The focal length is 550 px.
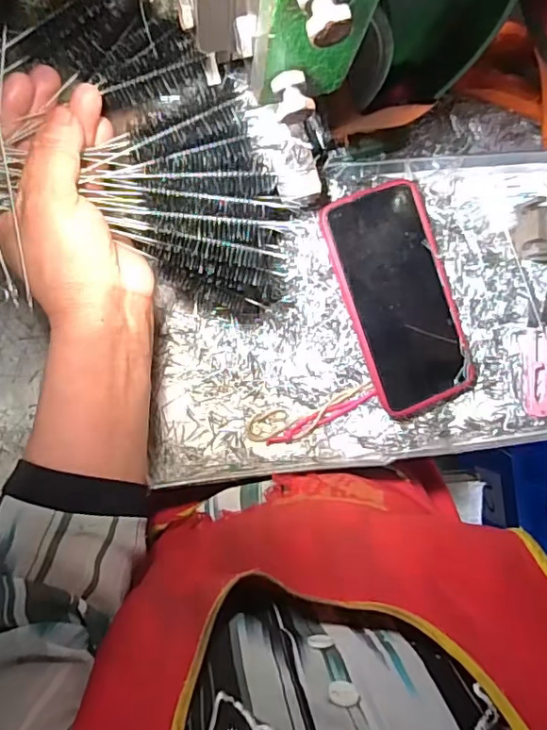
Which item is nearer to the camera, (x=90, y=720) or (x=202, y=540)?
(x=90, y=720)

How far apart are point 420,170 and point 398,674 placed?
0.328m

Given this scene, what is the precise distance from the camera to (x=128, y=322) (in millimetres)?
293

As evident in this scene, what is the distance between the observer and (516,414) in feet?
1.421

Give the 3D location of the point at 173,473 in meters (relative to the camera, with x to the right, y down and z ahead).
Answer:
(-0.073, 0.079, 0.401)

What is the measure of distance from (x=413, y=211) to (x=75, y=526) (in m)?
0.300

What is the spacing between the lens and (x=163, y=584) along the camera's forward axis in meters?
0.323

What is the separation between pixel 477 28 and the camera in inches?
12.52

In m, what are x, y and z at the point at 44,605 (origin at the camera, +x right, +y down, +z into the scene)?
(-0.118, 0.124, 0.285)

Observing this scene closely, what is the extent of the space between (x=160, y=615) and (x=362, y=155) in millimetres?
338

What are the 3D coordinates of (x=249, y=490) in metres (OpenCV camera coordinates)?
(-0.017, 0.089, 0.390)

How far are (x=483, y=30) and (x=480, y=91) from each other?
4.31 inches

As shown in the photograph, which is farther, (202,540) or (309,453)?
(309,453)

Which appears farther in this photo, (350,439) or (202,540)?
(350,439)

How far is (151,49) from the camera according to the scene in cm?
30.1

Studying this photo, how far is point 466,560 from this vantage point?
0.932 feet

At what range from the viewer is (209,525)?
0.373 m

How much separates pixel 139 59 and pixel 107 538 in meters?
0.262

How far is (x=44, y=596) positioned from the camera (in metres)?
0.285

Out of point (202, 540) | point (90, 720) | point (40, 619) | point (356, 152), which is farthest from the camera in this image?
point (356, 152)

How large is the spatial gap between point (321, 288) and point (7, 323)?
0.227 m

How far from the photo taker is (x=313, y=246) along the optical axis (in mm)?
393

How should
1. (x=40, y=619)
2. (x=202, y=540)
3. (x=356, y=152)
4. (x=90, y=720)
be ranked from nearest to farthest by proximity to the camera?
(x=90, y=720), (x=40, y=619), (x=202, y=540), (x=356, y=152)
